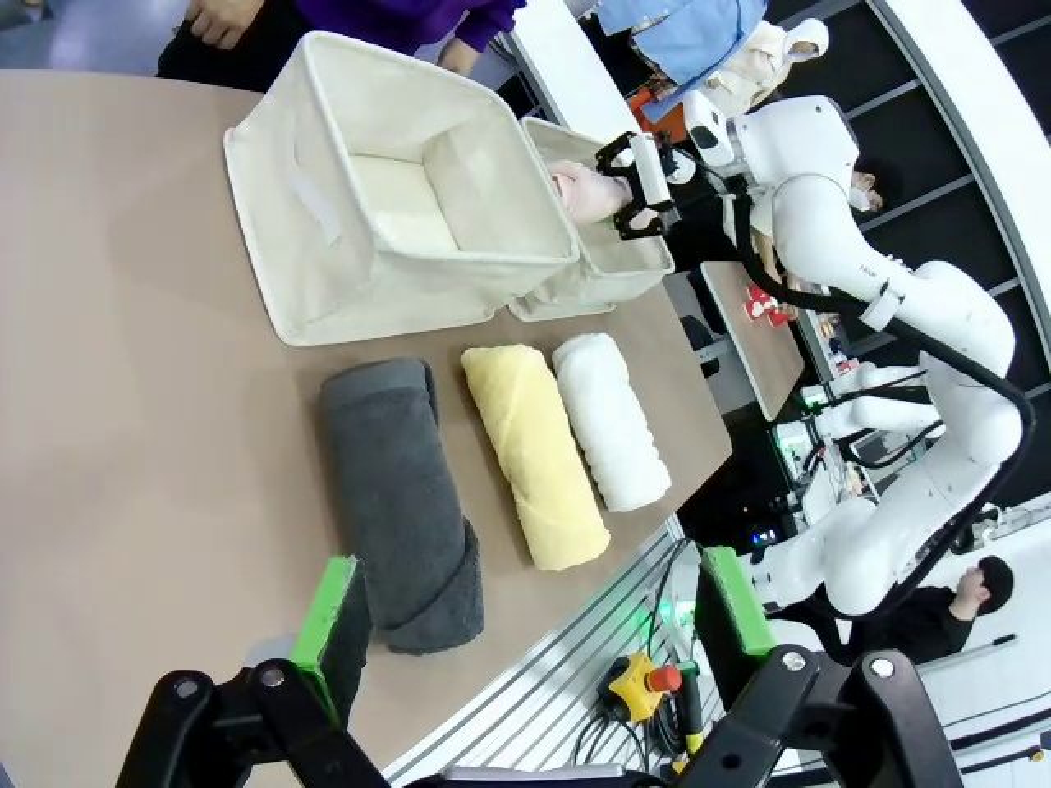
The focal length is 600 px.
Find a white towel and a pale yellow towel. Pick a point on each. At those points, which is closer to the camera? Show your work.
White towel: at (608, 419), depth: about 66.2 cm
Pale yellow towel: at (529, 452), depth: about 53.8 cm
Comparison: 53.8 < 66.2
Closer to the camera: pale yellow towel
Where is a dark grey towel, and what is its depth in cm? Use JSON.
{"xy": [398, 501], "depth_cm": 38.8}
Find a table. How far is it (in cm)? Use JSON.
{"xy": [133, 412], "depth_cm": 32.1}
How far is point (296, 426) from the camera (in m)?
0.419
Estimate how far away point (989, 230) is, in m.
3.151
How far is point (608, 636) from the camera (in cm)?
85.7
